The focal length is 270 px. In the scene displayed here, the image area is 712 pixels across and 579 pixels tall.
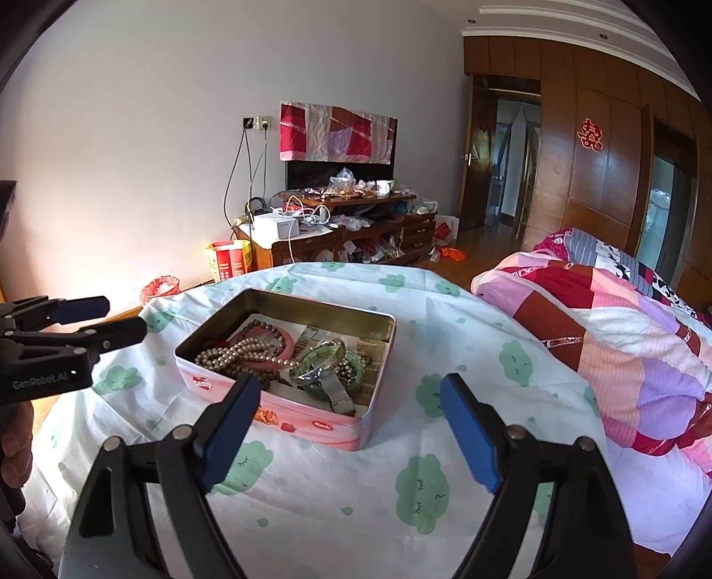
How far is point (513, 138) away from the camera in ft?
10.86

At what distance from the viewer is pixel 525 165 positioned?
3.50 metres

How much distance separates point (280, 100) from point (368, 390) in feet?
5.58

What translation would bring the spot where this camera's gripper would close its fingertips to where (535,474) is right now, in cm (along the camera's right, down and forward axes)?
(4.7, 0.7, -8.2)

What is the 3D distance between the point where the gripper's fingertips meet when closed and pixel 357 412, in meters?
0.12

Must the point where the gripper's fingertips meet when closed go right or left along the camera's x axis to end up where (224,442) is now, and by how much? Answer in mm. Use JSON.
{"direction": "left", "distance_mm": 38}

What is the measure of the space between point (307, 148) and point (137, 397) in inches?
60.12

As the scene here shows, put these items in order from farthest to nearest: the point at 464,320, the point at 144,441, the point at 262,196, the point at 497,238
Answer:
the point at 497,238 → the point at 262,196 → the point at 464,320 → the point at 144,441

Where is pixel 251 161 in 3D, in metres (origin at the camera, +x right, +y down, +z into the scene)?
(-0.556, -0.826, 1.359)

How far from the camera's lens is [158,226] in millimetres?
1178

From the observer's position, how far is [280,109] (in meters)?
1.30

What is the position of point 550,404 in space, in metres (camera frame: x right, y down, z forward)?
(0.220, 0.109, 0.220)

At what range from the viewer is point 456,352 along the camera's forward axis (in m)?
0.31

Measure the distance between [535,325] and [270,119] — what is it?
1.64 meters

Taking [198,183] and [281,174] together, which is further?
[281,174]

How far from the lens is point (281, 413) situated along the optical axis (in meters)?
0.20

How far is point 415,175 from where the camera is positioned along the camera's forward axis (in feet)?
7.36

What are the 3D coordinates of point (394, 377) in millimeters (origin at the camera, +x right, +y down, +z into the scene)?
(50, 78, 279)

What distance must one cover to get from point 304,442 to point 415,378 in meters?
0.13

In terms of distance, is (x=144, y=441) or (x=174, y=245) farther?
(x=174, y=245)

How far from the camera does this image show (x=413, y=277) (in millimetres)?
472

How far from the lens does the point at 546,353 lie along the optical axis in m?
0.28

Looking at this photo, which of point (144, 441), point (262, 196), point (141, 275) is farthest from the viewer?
point (262, 196)

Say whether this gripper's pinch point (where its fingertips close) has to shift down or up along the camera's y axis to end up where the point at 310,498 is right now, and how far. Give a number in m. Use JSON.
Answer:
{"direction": "down", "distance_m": 0.108}

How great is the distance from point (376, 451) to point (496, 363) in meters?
0.18

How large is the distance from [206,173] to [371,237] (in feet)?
3.58
